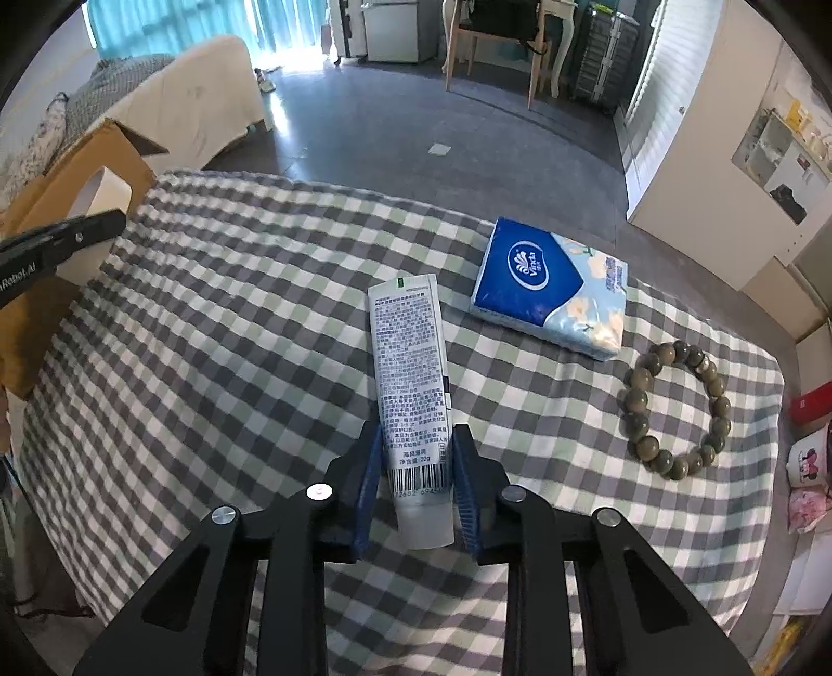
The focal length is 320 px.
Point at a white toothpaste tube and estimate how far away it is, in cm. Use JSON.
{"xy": [405, 320], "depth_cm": 13.8}
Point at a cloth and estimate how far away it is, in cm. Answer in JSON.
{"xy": [206, 374], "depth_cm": 14.2}
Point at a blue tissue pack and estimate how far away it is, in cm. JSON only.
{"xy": [544, 285], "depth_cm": 13.2}
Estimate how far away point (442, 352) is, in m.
0.130
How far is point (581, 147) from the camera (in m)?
1.086
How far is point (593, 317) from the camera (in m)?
0.127
